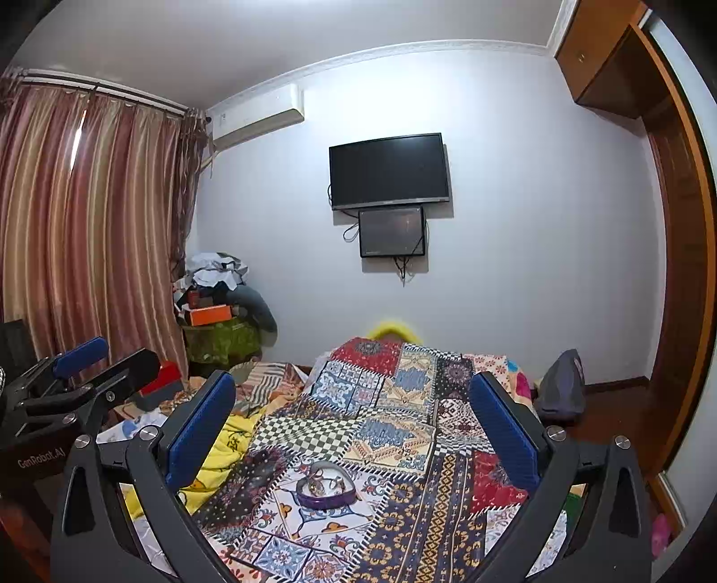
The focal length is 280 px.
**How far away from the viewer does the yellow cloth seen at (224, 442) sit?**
0.61 metres

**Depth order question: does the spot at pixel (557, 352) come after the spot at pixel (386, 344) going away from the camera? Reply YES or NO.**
YES

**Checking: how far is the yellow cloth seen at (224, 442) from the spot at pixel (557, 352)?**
1.83 metres

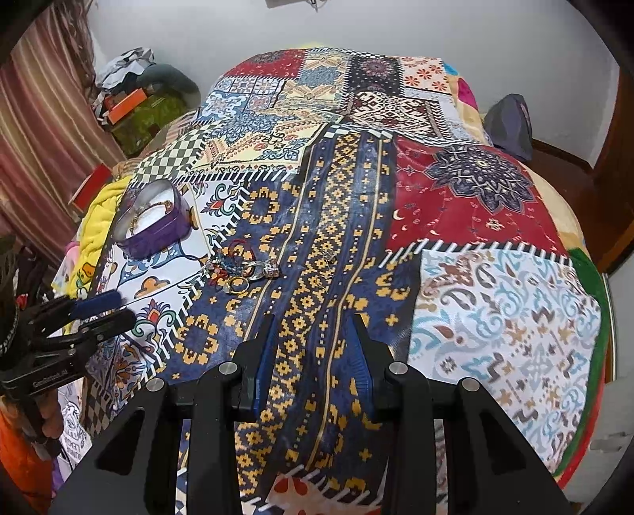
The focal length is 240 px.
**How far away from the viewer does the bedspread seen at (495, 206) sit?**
0.15 metres

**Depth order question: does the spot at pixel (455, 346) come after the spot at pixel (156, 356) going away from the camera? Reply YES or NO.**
NO

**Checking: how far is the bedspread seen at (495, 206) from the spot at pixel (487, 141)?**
0.44 metres

